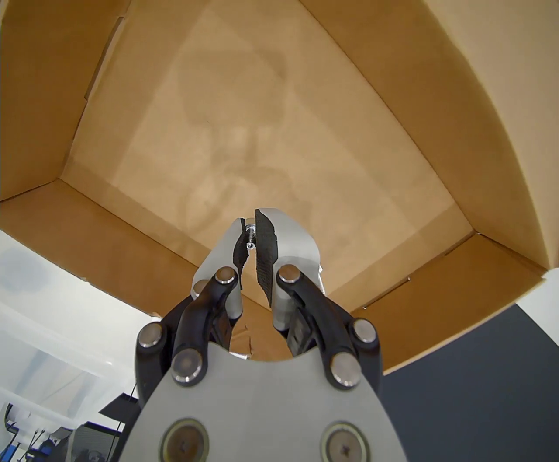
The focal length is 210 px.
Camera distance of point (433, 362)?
14.9in
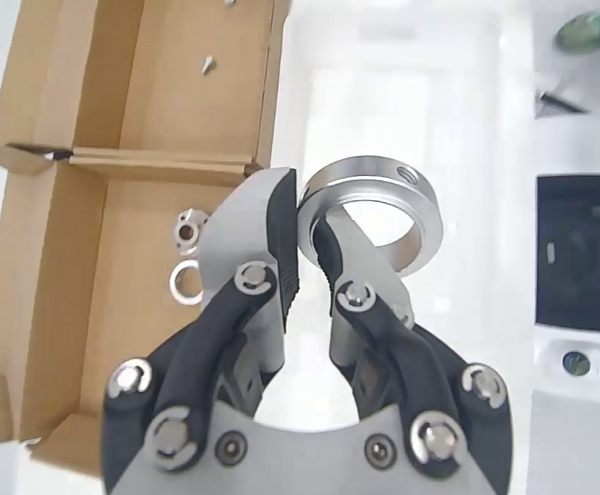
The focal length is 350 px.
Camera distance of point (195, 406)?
2.7in
